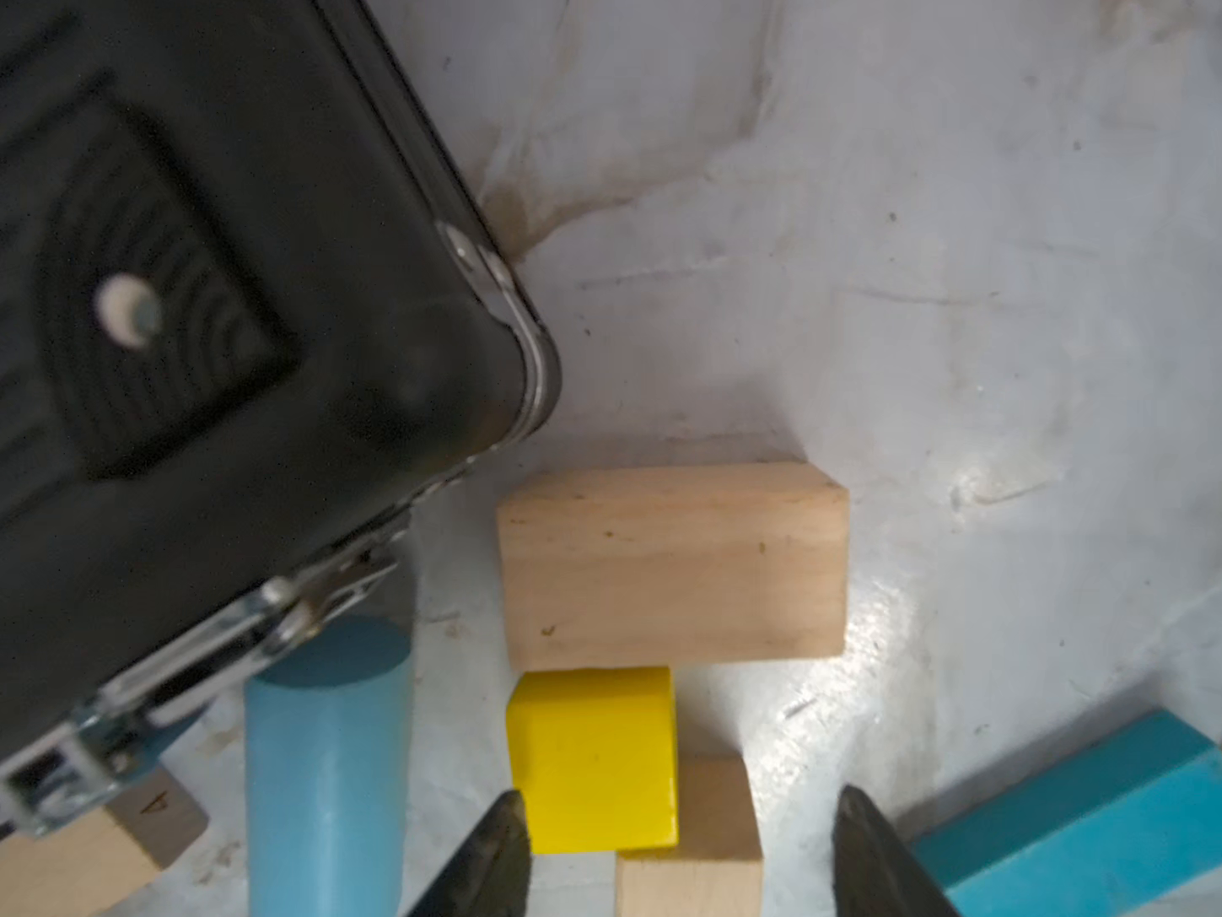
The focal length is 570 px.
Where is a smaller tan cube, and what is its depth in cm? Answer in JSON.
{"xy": [687, 881], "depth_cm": 11.1}
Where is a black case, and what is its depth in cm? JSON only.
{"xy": [148, 347], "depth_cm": 5.6}
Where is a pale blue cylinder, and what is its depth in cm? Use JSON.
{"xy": [327, 784], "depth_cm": 10.9}
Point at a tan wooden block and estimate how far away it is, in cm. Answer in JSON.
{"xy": [673, 564], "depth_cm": 9.8}
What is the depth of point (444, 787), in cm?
13.6
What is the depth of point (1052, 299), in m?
0.117
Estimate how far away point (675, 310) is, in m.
0.117
